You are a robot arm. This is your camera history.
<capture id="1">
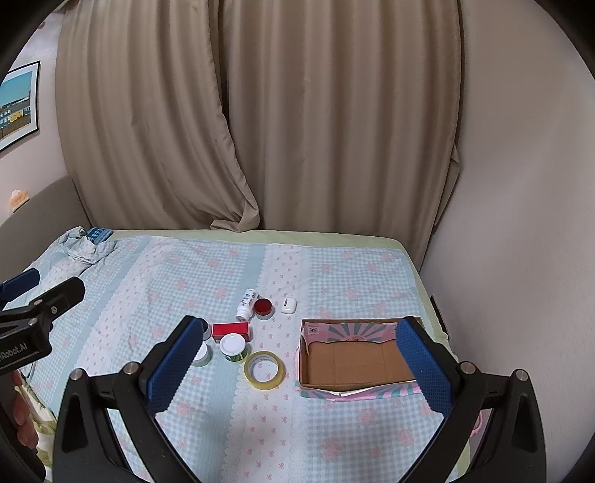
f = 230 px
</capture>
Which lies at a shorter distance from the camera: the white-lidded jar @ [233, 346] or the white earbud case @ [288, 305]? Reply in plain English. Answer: The white-lidded jar, by the look of it.
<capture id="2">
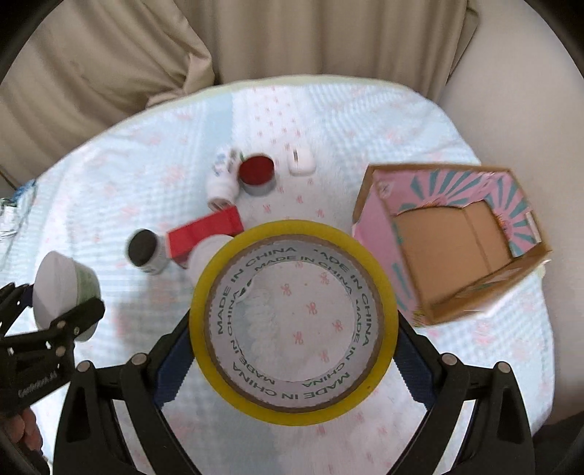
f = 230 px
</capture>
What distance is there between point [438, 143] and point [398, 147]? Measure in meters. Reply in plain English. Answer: About 0.128 m.
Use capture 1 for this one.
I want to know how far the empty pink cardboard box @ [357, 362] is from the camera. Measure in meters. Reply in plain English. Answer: About 0.528 m from the camera.
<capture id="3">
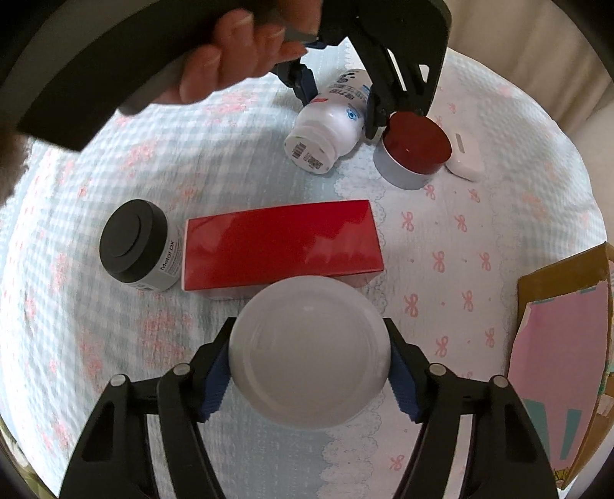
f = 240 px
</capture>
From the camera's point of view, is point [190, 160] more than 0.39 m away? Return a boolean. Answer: false
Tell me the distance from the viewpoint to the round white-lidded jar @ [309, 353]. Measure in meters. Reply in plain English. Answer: 0.091 m or so.
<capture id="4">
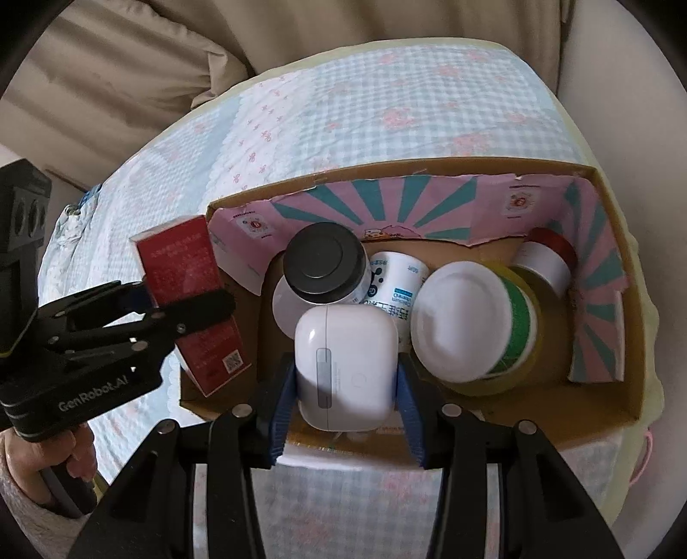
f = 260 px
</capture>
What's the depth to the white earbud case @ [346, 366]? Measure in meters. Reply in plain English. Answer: Roughly 0.106 m from the viewpoint.
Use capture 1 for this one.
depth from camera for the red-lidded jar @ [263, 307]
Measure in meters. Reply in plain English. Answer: It's roughly 0.652 m from the lens.
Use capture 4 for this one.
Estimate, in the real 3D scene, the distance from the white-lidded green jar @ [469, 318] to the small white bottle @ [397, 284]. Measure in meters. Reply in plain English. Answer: Straight line: 0.064 m.
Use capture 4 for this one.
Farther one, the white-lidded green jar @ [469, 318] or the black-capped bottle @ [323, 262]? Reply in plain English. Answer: My answer is the black-capped bottle.
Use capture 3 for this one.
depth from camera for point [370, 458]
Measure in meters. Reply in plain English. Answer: About 0.119 m from the camera.
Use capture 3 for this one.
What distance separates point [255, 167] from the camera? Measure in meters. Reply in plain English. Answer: Depth: 0.178 m.
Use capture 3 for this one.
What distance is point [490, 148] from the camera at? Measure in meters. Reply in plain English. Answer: About 0.181 m.
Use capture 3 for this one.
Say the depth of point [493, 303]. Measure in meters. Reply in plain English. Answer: Roughly 0.146 m from the viewpoint.
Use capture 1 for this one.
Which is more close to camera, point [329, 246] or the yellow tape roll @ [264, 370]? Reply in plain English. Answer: The yellow tape roll @ [264, 370], it seems.
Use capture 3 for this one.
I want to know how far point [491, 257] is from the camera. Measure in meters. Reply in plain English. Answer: I'd estimate 0.157 m.
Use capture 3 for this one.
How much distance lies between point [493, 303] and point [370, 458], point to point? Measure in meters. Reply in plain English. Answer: Estimated: 0.155 m.
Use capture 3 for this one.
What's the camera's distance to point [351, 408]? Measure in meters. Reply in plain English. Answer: Point [351, 408] sits about 0.082 m away.
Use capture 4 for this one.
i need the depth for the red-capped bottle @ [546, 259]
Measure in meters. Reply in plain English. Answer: Depth: 0.150 m.
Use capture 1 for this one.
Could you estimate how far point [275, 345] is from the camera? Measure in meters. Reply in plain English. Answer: Point [275, 345] sits about 0.584 m away.
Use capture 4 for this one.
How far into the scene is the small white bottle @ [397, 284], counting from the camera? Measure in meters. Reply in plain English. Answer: I'd say 0.184 m.
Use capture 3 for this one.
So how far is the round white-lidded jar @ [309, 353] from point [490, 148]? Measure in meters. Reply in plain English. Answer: approx 0.283 m
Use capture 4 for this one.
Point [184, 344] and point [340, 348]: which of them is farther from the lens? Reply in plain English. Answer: Point [184, 344] is further.
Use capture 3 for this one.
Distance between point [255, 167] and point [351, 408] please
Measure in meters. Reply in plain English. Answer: They're about 0.179 m apart.
